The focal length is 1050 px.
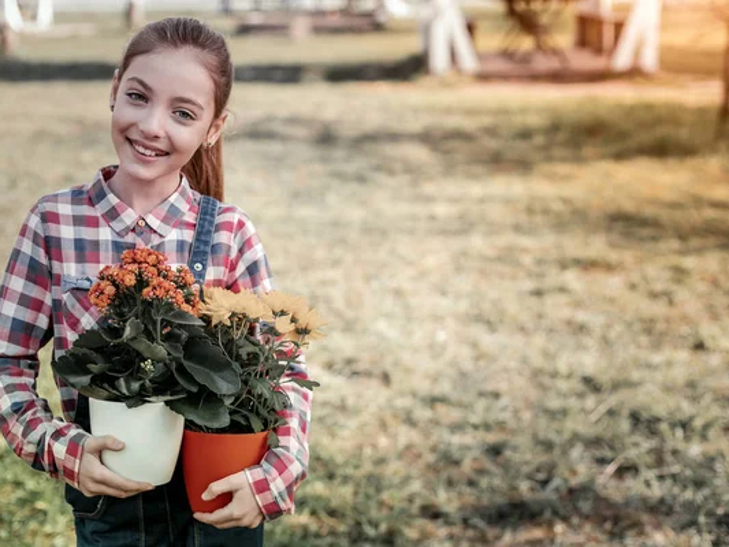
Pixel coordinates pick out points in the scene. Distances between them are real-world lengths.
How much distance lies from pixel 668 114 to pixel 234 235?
9749 millimetres

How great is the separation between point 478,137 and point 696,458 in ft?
22.6

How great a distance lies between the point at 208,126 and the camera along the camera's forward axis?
1.75 metres

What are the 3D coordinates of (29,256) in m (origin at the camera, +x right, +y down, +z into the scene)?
(-0.54, -0.03, 1.68)

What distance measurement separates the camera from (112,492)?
154cm

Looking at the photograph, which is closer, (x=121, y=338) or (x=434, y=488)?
(x=121, y=338)

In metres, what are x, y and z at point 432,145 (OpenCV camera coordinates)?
(0.65, -1.21, 9.92)

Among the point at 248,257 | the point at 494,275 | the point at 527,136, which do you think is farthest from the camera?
the point at 527,136

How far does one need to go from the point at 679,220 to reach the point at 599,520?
4.09 m

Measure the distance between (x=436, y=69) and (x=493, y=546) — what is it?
39.0 ft

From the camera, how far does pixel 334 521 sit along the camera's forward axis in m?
3.19

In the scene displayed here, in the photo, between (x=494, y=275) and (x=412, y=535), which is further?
(x=494, y=275)

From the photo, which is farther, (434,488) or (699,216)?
(699,216)

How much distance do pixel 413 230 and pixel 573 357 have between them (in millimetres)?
2423

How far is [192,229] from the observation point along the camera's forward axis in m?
1.77

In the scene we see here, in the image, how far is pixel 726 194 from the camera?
302 inches

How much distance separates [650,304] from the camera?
5286 millimetres

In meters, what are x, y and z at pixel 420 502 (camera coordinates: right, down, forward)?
(0.18, 0.73, 3.35)

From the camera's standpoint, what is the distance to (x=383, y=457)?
364 cm

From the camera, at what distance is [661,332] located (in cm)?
485

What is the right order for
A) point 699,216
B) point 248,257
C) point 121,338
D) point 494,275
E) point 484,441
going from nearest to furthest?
1. point 121,338
2. point 248,257
3. point 484,441
4. point 494,275
5. point 699,216

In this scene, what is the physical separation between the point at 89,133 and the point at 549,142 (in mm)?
4395

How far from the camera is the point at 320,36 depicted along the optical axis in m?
23.0
